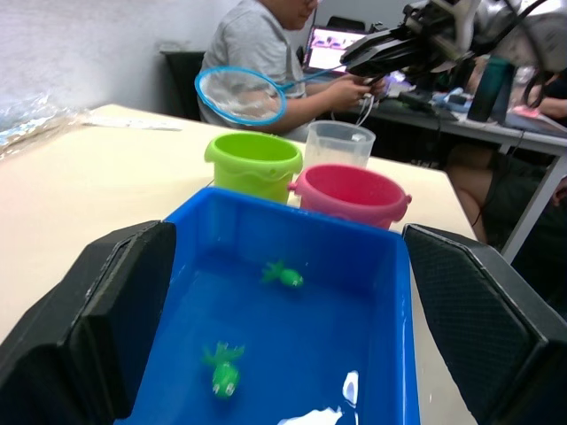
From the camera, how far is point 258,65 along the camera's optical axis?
2.852 feet

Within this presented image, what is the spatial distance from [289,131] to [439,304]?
0.851m

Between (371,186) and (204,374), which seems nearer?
(204,374)

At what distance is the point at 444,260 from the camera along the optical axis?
7.7 centimetres

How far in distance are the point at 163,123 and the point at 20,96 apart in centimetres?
23.9

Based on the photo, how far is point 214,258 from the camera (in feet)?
1.078

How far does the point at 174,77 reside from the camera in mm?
894

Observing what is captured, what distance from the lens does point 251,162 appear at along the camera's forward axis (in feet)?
1.169

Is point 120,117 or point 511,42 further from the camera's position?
point 120,117

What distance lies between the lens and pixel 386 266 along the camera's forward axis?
284mm

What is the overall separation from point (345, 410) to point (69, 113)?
653 mm

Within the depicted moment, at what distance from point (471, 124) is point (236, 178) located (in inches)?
36.91

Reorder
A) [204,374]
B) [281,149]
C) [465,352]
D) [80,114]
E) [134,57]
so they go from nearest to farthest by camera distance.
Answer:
1. [465,352]
2. [204,374]
3. [281,149]
4. [80,114]
5. [134,57]

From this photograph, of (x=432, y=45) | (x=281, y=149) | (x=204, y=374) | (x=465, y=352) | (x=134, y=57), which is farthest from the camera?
(x=134, y=57)

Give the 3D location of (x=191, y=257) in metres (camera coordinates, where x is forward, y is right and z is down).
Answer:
(0.309, -0.079, 0.040)

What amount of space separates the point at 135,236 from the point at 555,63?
0.386 meters

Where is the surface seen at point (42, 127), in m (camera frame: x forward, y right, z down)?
(0.568, -0.390, -0.140)

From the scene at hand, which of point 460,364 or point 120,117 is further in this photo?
point 120,117

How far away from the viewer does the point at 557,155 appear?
100.5cm

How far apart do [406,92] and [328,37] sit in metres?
0.388

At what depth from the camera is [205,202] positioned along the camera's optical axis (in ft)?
0.997

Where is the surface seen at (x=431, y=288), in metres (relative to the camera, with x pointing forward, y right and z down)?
(0.083, 0.036, 0.018)

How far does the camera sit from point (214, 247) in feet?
1.077
